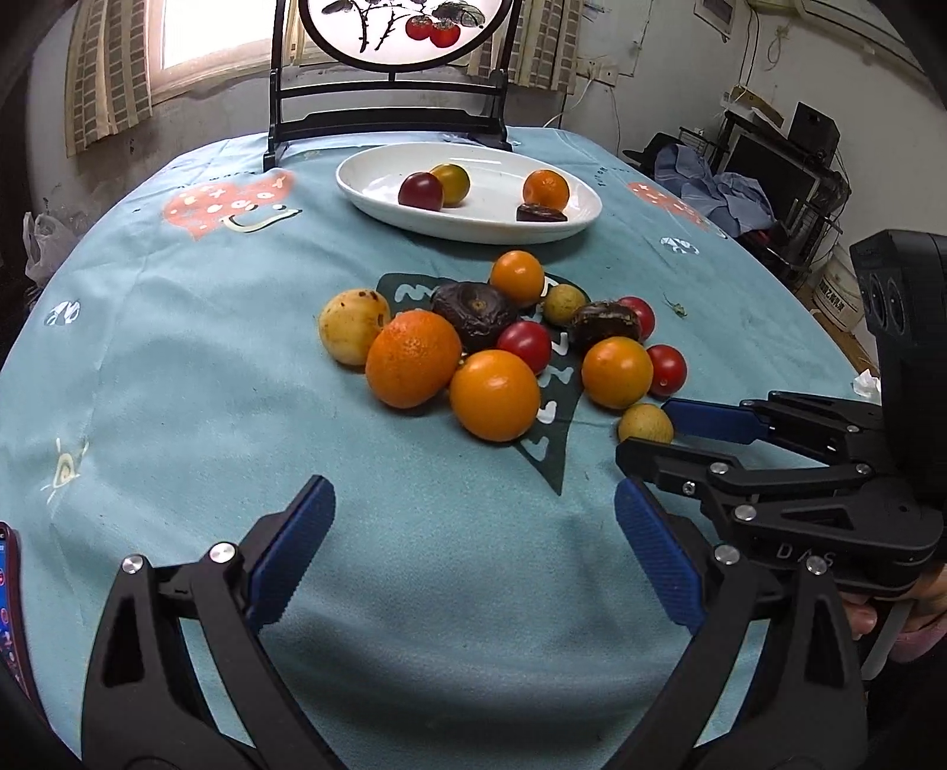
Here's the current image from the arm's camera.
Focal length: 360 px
**In a left-right flipped copy of this picture, which side would the dark brown fruit @ 596,321 be on relative to the orange fruit @ 415,354, left or right?**
left

**If this camera image were flipped horizontally once, which side of the dark brown fruit @ 596,321 would the orange fruit @ 415,354 be on: right or left?**
right

